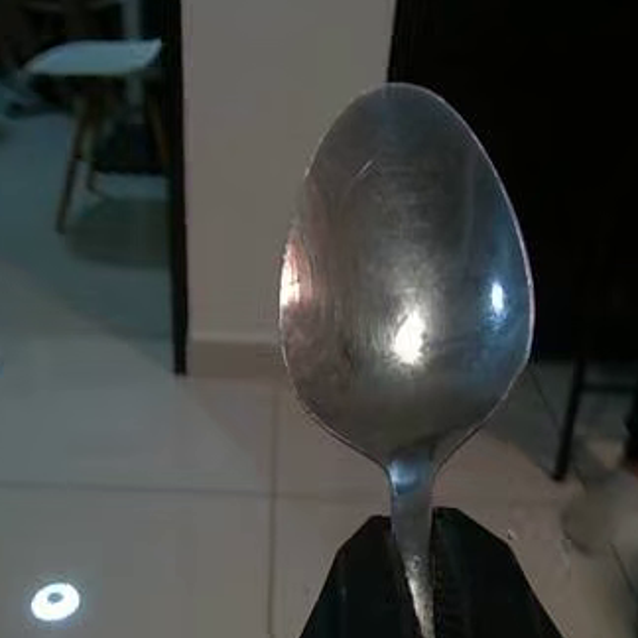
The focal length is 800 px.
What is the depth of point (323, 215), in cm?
12.3
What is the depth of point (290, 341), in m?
0.13
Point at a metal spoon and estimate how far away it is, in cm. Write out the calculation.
Position in the image: (410, 266)
Opposite edges: (280, 341), (505, 399)
Apparent size = sqrt((505 - 280)^2 + (399 - 341)^2) = 232 px
Physical size: about 3.7 cm
Distance from the camera = focal length * physical size / apparent size = 800 * 3.7 / 232 = 12.8 cm
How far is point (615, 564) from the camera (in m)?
1.23
